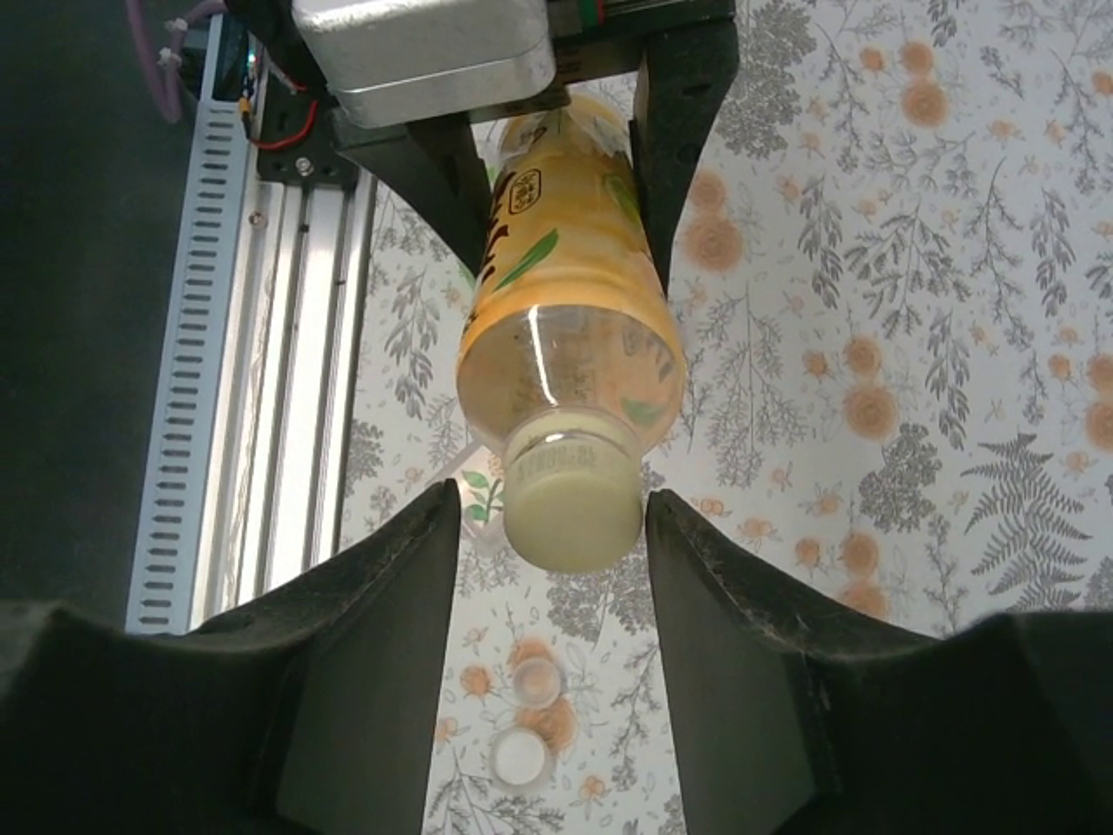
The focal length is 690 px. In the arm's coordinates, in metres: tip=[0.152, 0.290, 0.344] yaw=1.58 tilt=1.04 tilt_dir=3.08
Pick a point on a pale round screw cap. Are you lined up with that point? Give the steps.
Pale round screw cap: at (567, 515)
Going straight down, the gripper lands at: (551, 502)
Offset right in the picture ≈ 0.003 m
Offset up in the picture ≈ -0.003 m
Picture right, in the arm's axes = (cos(yaw), sin(yaw)) = (cos(1.58), sin(1.58)) = (-0.009, 1.000)
Picture up, in the arm's axes = (-sin(yaw), cos(yaw)) = (-1.000, -0.009)
Move = offset right × picture right + offset up × picture up = 0.003 × (-0.009, 1.000) + (-0.003) × (-1.000, -0.009) = (0.003, 0.003) m
Goal = tip + move = (0.152, 0.290) + (0.003, 0.003) = (0.155, 0.293) m
Length of the move = √(0.003² + 0.003²) = 0.004 m
Lined up (within 0.02 m)? 0.004 < 0.02, so yes
